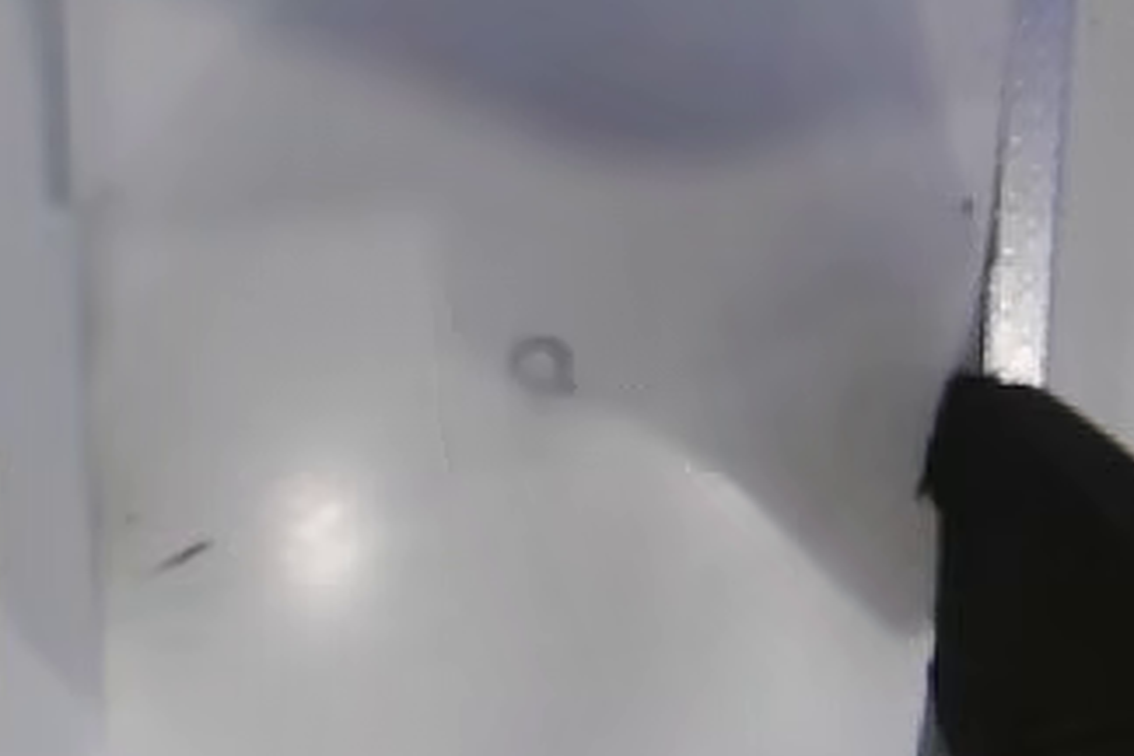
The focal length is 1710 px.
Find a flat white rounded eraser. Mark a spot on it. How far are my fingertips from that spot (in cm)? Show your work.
Where the fingertips would meet: at (453, 488), depth ~ 12.1 cm
Flat white rounded eraser: at (537, 232), depth ~ 11.8 cm
Ahead = object depth - fingertip depth = 11.8 - 12.1 = -0.3 cm
Right of the fingertips ~ 0.6 cm
Down from the fingertips ~ -1.8 cm
Distance = sqrt(ahead**2 + right**2 + down**2) = sqrt((-0.3)**2 + 0.6**2 + (-1.8)**2) = 1.9 cm
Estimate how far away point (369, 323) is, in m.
0.12
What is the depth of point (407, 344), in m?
0.12
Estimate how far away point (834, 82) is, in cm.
11.6
